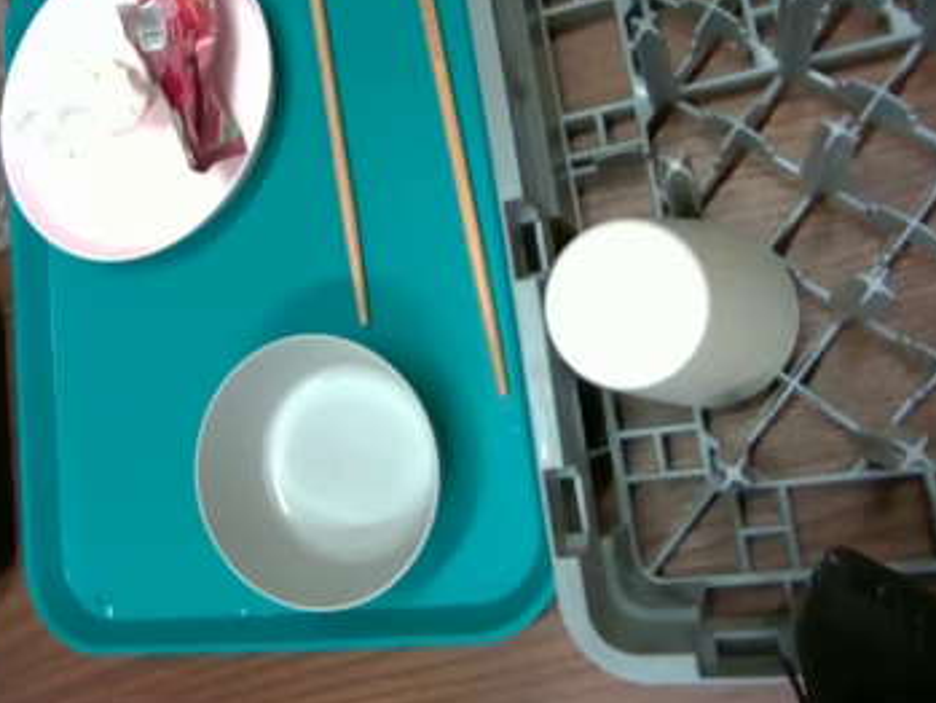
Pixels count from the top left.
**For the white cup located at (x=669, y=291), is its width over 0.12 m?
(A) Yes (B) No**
B

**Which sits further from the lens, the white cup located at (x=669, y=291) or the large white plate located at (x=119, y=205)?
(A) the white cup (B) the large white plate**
B

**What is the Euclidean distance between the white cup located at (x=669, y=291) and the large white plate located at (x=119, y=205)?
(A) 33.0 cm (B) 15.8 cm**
A

